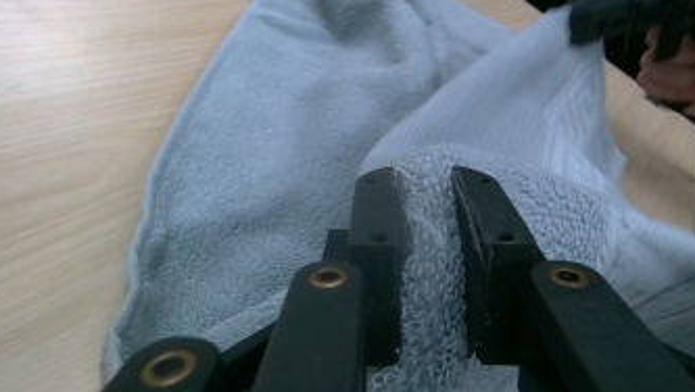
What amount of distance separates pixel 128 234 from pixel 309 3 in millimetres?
213

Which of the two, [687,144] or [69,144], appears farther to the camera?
[687,144]

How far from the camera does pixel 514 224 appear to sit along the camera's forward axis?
0.080 metres

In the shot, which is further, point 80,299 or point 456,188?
point 80,299

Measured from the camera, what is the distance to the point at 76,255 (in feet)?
0.562

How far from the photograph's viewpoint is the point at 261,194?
20.3 cm

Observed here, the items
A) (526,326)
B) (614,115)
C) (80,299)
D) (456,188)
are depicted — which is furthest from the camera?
(614,115)

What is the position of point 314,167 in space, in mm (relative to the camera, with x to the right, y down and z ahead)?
(-16, -14, 220)

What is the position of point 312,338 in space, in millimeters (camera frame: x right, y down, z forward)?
(-4, 18, 59)

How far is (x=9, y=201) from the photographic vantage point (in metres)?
0.175

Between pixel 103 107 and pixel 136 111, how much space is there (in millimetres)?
14

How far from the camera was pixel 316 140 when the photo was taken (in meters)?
0.231

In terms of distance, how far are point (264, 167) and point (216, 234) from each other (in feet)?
0.134

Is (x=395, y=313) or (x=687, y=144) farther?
(x=687, y=144)

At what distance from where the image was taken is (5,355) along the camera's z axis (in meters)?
0.145

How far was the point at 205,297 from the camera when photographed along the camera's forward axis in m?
0.172

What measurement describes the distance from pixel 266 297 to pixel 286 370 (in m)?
0.129

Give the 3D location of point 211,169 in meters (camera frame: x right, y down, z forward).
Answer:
(-0.059, -0.012, 0.204)

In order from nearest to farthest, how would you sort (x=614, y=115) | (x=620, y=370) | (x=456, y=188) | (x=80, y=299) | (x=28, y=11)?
(x=620, y=370), (x=456, y=188), (x=80, y=299), (x=28, y=11), (x=614, y=115)

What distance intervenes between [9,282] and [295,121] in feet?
0.436

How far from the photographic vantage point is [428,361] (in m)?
0.085

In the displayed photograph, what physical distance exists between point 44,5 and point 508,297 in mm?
282

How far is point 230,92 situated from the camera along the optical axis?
0.240 metres
